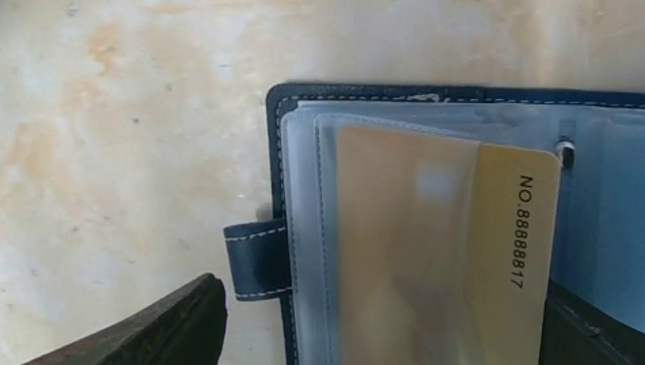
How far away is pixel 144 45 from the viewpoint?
0.175 meters

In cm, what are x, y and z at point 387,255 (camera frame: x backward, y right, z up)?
(-13.9, 1.6, -1.8)

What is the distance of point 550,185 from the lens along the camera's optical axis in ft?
0.362

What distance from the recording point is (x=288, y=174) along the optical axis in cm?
15.6

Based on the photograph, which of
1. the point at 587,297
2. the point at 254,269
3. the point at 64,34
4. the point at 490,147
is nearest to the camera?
the point at 490,147

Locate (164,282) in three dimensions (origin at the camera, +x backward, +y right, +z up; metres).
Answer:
(-0.197, -0.051, -0.033)

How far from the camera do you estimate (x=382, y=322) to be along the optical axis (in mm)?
144

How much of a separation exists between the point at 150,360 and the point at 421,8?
3.84 inches

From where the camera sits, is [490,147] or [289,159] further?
[289,159]

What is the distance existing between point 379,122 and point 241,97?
0.043 m

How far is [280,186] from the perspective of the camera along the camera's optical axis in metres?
0.168

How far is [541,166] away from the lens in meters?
0.111

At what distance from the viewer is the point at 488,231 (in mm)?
121

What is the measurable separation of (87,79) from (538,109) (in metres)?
0.132

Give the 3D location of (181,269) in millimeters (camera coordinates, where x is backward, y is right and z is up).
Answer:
(-193, -44, -28)

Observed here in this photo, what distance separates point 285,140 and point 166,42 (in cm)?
4.8

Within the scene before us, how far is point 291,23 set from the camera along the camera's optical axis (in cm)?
15.6

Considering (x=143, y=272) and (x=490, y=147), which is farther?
(x=143, y=272)

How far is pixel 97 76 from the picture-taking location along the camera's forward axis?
0.607ft

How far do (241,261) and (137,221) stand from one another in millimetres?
50

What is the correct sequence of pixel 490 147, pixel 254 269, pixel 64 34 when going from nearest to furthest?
pixel 490 147
pixel 254 269
pixel 64 34

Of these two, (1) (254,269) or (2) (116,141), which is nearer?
(1) (254,269)
